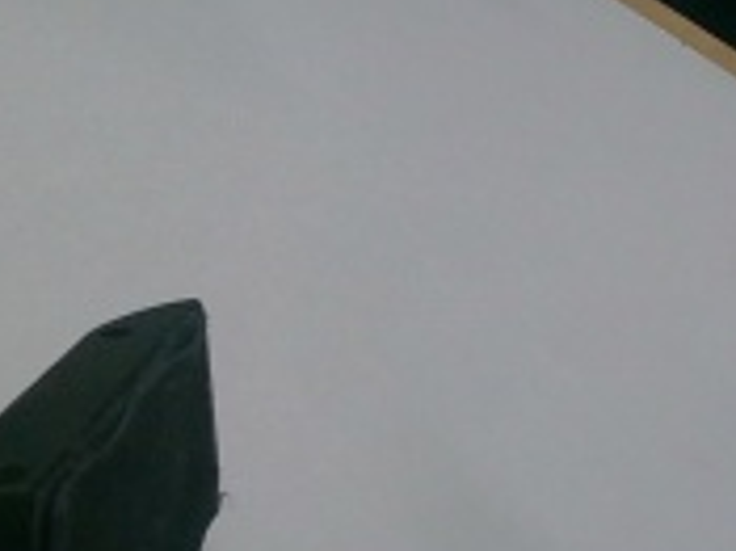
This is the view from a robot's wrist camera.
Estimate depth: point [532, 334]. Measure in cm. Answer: 24.5 centimetres
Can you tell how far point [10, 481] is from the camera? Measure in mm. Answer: 66 millimetres
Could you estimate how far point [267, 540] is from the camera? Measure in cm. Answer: 17.8 centimetres
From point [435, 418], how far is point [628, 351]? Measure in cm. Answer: 6.9 centimetres
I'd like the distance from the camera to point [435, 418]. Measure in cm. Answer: 21.3 centimetres
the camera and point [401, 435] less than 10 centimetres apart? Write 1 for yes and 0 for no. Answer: 0
